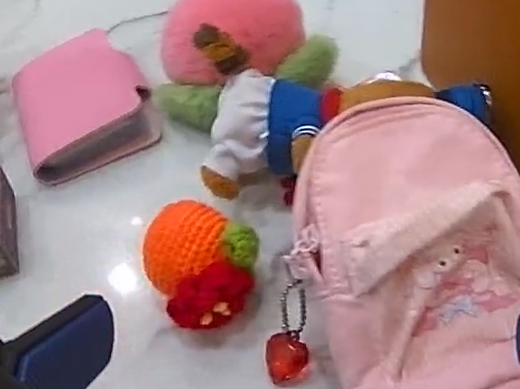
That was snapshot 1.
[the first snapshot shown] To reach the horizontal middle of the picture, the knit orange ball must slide right.
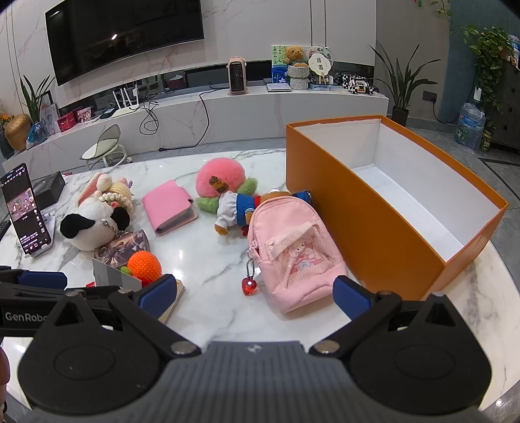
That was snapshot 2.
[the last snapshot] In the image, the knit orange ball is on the left.
